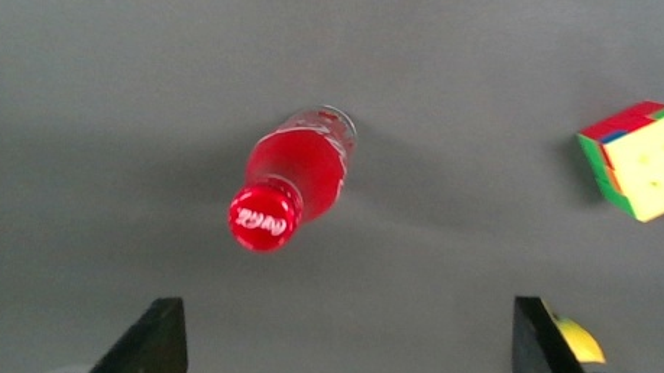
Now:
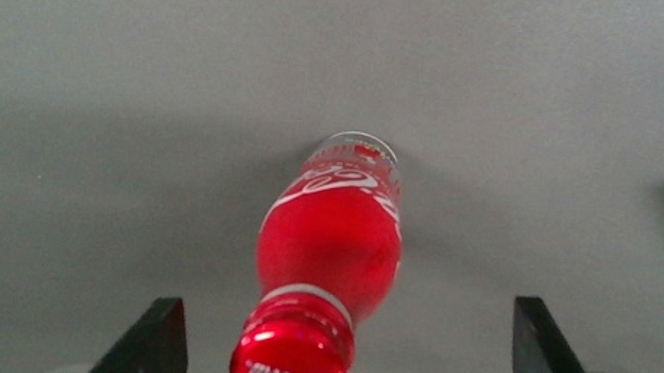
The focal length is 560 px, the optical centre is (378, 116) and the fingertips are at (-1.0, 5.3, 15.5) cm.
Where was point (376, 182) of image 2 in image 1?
[330, 132]
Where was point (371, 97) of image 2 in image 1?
[333, 78]
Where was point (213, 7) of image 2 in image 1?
[213, 12]
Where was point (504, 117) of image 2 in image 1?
[435, 93]
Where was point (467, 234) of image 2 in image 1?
[408, 184]
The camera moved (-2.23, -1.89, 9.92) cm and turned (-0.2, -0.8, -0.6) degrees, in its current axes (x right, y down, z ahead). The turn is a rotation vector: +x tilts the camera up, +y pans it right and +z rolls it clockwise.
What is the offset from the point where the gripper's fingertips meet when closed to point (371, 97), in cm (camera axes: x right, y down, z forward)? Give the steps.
Same point in image 1: (333, 78)
Lens distortion: small
With the camera's turn undone = (333, 78) rotated by (0.2, 0.8, 0.6) degrees = (341, 76)
Disparity in x = 341 - 371 = -30 px
Pixels from centre = 341 - 378 = -37 px
Depth = (focal length * move right - pixels from centre * move ahead) / disparity = (560 * (-2.23) - (-37) * 9.92) / (-30) = (-1248.8 - (-367.04)) / (-30) = -881.76 / (-30) = 29.4 cm
Right of the camera = (x - centre x) * depth / focal length = (371 - 378) * 29.4 / 560 = -0.4 cm
Down from the camera = (y - centre y) * depth / focal length = (97 - 116) * 29.4 / 560 = -1.0 cm
Offset = (right, down, depth) - fingertips = (-0.4, -1.0, 29.4) - (-1.0, 5.3, 15.5) = (0.6, -6.3, 13.9) cm
Between the fingers? no
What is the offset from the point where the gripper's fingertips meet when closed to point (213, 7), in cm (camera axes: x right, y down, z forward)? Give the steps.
Same point in image 1: (213, 12)
Lens distortion: small
With the camera's turn undone = (213, 12) rotated by (0.2, 0.8, 0.6) degrees = (222, 9)
Disparity in x = 222 - 213 = 9 px, too small to triangulate
Depth by eye ~ 29.7 cm
Right of the camera = (x - centre x) * depth / focal length = (213 - 378) * 29.7 / 560 = -8.8 cm
Down from the camera = (y - centre y) * depth / focal length = (7 - 116) * 29.7 / 560 = -5.8 cm
Offset = (right, down, depth) - fingertips = (-8.8, -5.8, 29.7) - (-1.0, 5.3, 15.5) = (-7.8, -11.1, 14.2) cm
Between the fingers? no
